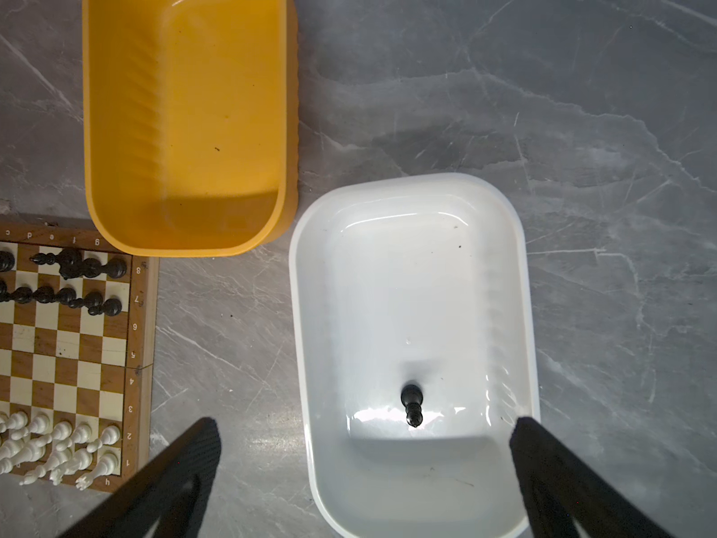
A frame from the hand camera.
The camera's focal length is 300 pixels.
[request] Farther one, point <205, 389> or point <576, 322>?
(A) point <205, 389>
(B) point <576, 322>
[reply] A
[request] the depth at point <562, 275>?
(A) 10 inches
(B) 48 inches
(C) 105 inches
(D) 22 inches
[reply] A
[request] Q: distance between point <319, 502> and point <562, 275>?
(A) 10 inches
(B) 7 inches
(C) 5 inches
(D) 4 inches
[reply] A
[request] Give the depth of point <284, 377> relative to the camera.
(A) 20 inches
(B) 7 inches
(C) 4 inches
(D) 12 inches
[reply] D
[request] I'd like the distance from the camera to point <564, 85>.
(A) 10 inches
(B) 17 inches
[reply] A
